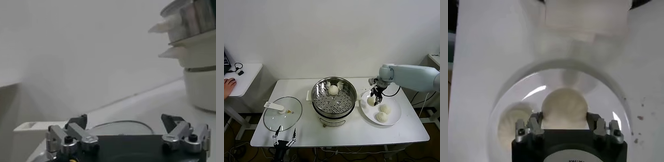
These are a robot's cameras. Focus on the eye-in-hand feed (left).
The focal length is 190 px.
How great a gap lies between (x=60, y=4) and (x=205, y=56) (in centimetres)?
56.8

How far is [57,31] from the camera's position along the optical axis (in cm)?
70.9

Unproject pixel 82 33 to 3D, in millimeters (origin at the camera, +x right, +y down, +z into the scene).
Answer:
(-97, -179, 710)

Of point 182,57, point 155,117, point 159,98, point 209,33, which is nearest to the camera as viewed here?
point 209,33

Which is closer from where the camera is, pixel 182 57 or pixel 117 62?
pixel 182 57

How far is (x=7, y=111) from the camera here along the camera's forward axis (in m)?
0.744

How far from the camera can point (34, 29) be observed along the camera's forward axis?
707 millimetres

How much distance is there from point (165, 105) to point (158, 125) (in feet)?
0.394

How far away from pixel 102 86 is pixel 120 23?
0.250 m

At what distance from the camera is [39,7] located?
69.8cm

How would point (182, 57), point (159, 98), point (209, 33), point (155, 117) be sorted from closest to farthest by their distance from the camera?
point (209, 33)
point (182, 57)
point (155, 117)
point (159, 98)

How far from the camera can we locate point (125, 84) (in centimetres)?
73.6

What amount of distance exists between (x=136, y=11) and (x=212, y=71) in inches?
18.23

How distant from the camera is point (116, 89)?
2.421 ft

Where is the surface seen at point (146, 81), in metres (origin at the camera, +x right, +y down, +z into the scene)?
(0.154, 0.001, 0.735)

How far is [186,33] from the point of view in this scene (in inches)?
13.11

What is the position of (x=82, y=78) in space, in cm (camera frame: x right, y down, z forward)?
(-9.6, -0.8, 73.2)

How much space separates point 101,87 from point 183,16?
1.515 ft

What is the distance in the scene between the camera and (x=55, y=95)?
0.739 meters

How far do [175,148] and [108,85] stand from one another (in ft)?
1.935

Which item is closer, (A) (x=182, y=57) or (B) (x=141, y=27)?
(A) (x=182, y=57)

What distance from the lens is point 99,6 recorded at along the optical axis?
0.698m

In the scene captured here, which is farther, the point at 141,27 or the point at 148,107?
the point at 141,27
